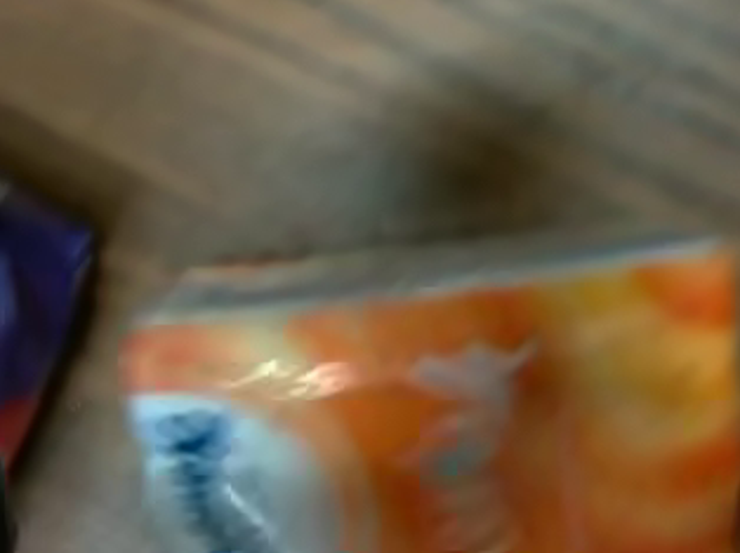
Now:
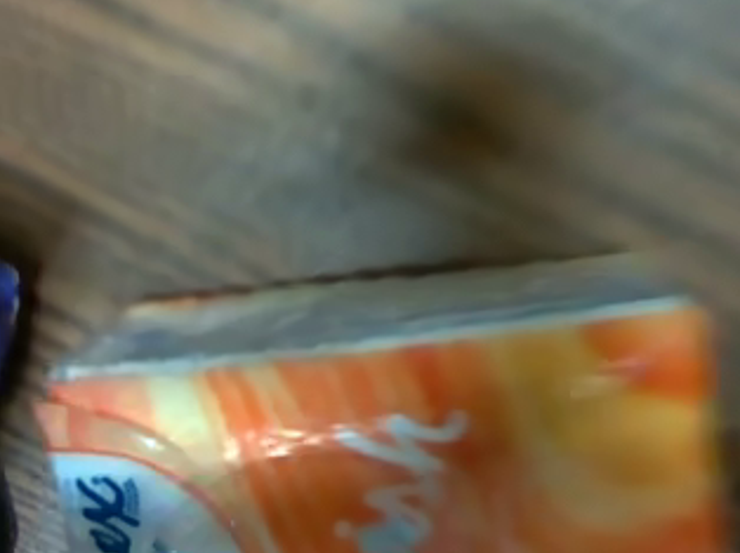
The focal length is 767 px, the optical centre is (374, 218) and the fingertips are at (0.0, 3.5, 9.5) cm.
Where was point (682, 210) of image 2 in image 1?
[696, 177]
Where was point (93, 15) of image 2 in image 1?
[153, 4]
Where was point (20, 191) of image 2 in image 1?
[84, 168]
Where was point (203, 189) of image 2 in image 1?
[252, 162]
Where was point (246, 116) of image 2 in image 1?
[292, 95]
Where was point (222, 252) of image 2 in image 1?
[271, 222]
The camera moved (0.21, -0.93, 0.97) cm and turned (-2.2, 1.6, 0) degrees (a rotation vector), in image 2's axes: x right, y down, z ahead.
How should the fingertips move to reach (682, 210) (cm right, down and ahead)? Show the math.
Same point in image 1: (696, 177)
Lens distortion: small
Corrected for the turn = (696, 177) rotated by (2.2, -1.6, 0) degrees = (672, 148)
Shift in y = 148 − 210 = -62 px
Pixels from centre = 148 − 218 = -70 px
Depth = (focal length × move down − pixels from centre × move ahead) / shift = (767 × (-0.93) − (-70) × 0.97) / (-62) = (-713.31 − (-67.9)) / (-62) = -645.41 / (-62) = 10.4 cm
Right of the camera = (x − centre x) × depth / focal length = (682 − 374) × 10.4 / 767 = 4.2 cm
Down from the camera = (y − centre y) × depth / focal length = (210 − 218) × 10.4 / 767 = -0.1 cm
Offset = (right, down, depth) − fingertips = (4.2, -0.1, 10.4) − (0.0, 3.5, 9.5) = (4.2, -3.6, 0.9) cm
If I closed now, would that point be between the fingertips? no
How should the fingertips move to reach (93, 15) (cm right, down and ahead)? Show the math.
Same point in image 1: (153, 4)
Lens distortion: small
Corrected for the turn = (153, 4) rotated by (2.2, -1.6, 0) degrees = (127, -30)
Shift in y = -30 − 15 = -45 px
Pixels from centre = -30 − 218 = -248 px
Depth = (focal length × move down − pixels from centre × move ahead) / shift = (767 × (-0.93) − (-248) × 0.97) / (-45) = (-713.31 − (-240.56)) / (-45) = -472.75 / (-45) = 10.5 cm
Right of the camera = (x − centre x) × depth / focal length = (93 − 374) × 10.5 / 767 = -3.8 cm
Down from the camera = (y − centre y) × depth / focal length = (15 − 218) × 10.5 / 767 = -2.8 cm
Offset = (right, down, depth) − fingertips = (-3.8, -2.8, 10.5) − (0.0, 3.5, 9.5) = (-3.8, -6.3, 1.0) cm
If I closed now, would that point be between the fingertips? no
